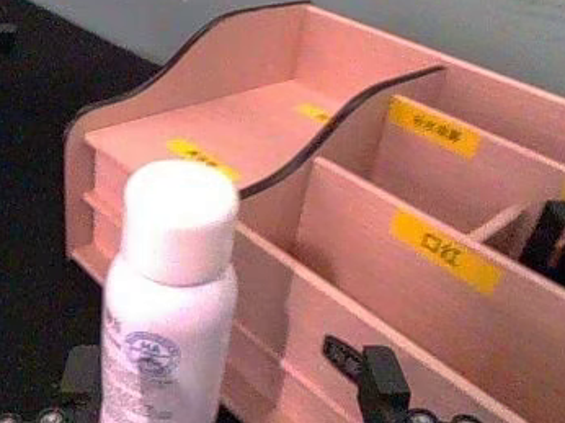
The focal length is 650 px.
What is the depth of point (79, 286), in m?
0.37
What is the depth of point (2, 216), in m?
0.42
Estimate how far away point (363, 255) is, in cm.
30.0
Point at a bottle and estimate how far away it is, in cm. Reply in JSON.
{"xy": [170, 291], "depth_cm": 19.5}
